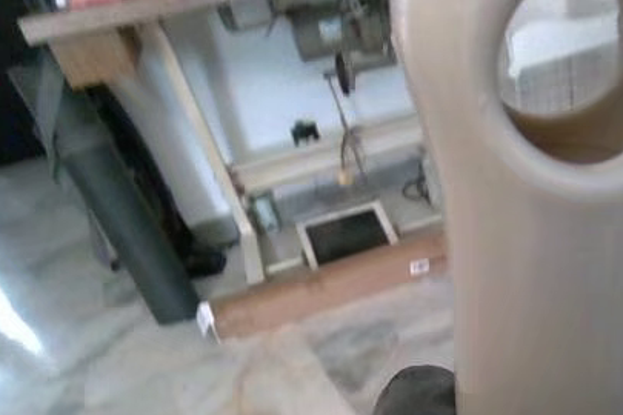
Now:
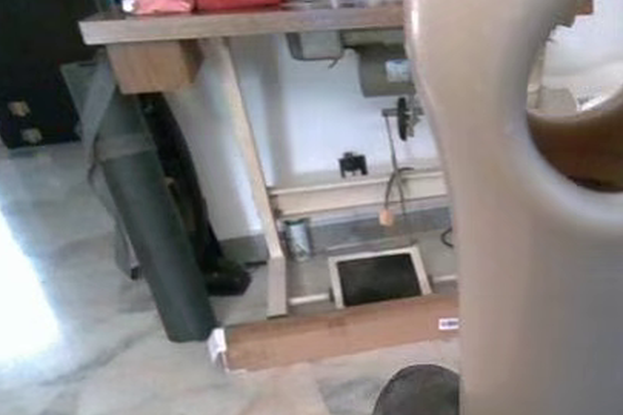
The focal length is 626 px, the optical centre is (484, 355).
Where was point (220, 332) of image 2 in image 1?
[206, 306]
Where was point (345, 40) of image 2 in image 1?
[275, 6]
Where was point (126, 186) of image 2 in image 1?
[92, 179]
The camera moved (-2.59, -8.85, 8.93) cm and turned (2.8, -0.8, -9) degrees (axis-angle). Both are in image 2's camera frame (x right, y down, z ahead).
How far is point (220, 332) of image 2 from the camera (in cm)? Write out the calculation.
Same point in image 1: (206, 306)
Lens distortion: small
Corrected for the turn = (206, 306) rotated by (-2.8, 0.8, 9) degrees = (226, 295)
Disparity in y = 295 − 332 = -37 px
Pixels from centre = 295 − 355 = -60 px
Depth = (focal length × move down − pixels from centre × move ahead) ÷ disparity = (626 × (-8.85) − (-60) × 8.93) ÷ (-37) = (-5540.1 − (-535.8)) ÷ (-37) = -5004.3 ÷ (-37) = 135.3 cm
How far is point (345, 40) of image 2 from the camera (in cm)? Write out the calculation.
Same point in image 1: (275, 6)
Lens distortion: small
Corrected for the turn = (275, 6) rotated by (-2.8, 0.8, 9) degrees = (343, 20)
Disparity in y = 20 − 40 = -20 px
Pixels from centre = 20 − 355 = -335 px
Depth = (focal length × move down − pixels from centre × move ahead) ÷ disparity = (626 × (-8.85) − (-335) × 8.93) ÷ (-20) = (-5540.1 − (-2991.55)) ÷ (-20) = -2548.55 ÷ (-20) = 127.4 cm
